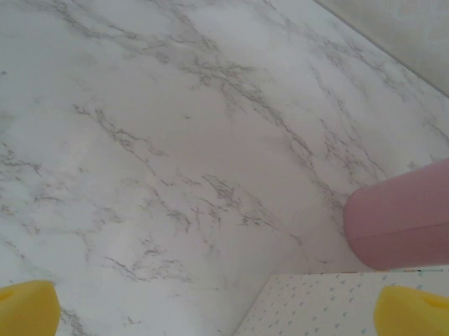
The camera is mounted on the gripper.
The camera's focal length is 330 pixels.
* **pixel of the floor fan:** No floor fan in this image
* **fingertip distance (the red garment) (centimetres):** No red garment visible
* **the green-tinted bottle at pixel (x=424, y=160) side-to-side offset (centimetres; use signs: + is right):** Not in view
